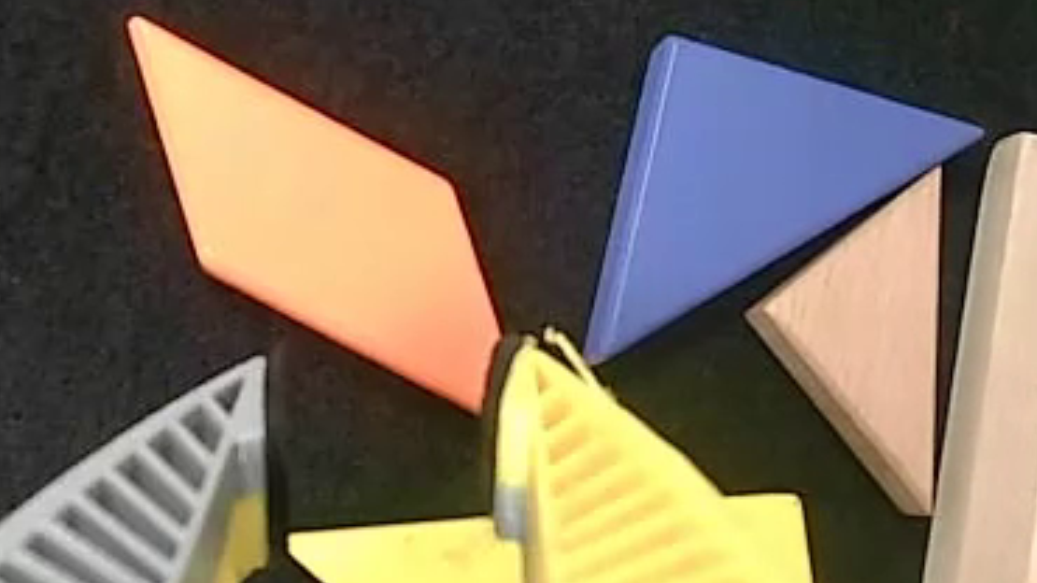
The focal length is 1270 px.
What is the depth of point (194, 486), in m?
0.113
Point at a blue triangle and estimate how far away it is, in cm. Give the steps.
Location: (746, 177)
Edges: (664, 39), (787, 250)
Span in the image = sqrt((787 - 664)^2 + (250 - 39)^2) = 244 px
Physical span: about 3.3 cm
Depth = focal length * physical span / span in the image = 1270 * 3.3 / 244 = 17.2 cm
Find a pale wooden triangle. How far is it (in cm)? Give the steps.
Location: (875, 332)
Edges: (763, 339), (936, 343)
Span in the image = sqrt((936 - 763)^2 + (343 - 339)^2) = 173 px
Physical span: about 2.3 cm
Depth = focal length * physical span / span in the image = 1270 * 2.3 / 173 = 16.9 cm
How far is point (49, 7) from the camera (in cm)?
17.6
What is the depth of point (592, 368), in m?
0.173
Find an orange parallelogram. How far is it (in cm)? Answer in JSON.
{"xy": [326, 220], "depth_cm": 17.1}
